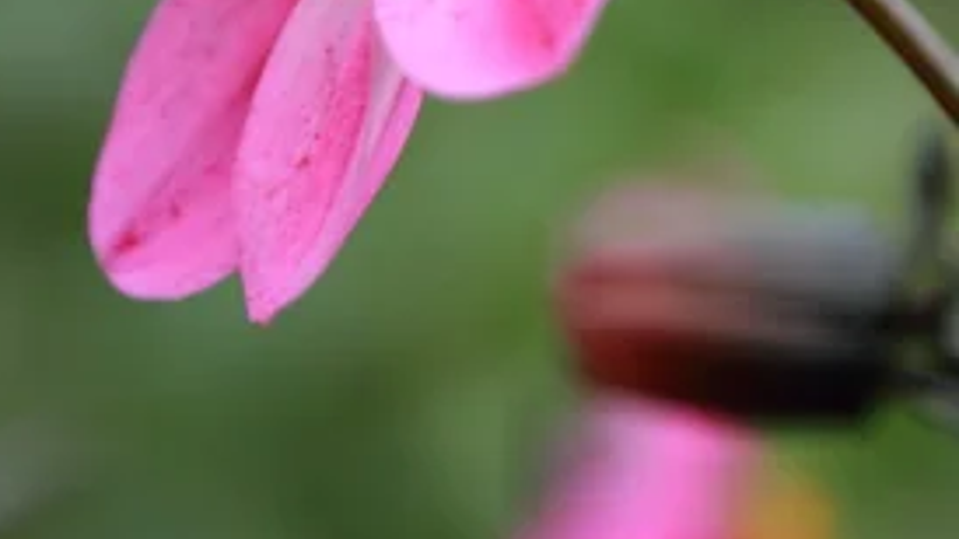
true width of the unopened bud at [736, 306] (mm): 17
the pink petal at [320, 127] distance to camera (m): 0.285
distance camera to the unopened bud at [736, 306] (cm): 34.6
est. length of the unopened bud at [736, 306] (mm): 27
